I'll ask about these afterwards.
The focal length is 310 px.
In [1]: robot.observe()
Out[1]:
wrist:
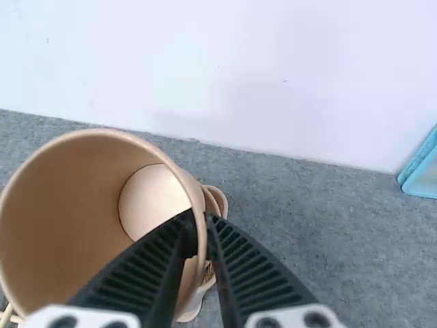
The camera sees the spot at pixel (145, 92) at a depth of 40.5 centimetres.
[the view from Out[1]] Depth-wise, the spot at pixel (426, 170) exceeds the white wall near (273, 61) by 6.6 centimetres.
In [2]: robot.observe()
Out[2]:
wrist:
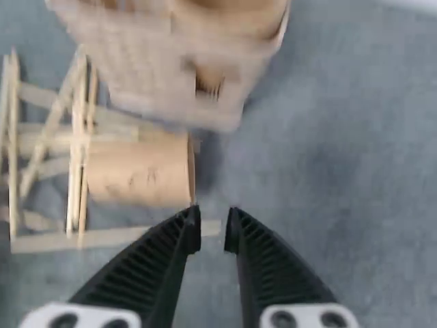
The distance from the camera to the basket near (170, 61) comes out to 22.1 centimetres.
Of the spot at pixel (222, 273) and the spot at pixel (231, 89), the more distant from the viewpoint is the spot at pixel (222, 273).
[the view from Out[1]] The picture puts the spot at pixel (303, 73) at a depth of 36.0 centimetres.
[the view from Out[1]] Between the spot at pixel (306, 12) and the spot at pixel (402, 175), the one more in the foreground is the spot at pixel (306, 12).
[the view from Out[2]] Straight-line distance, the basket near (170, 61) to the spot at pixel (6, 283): 25.2 centimetres.
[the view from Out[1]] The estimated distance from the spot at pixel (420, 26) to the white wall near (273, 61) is 14.8 centimetres.
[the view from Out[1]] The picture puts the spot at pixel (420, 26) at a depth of 30.4 centimetres.
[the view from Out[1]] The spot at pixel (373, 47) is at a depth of 32.7 centimetres.
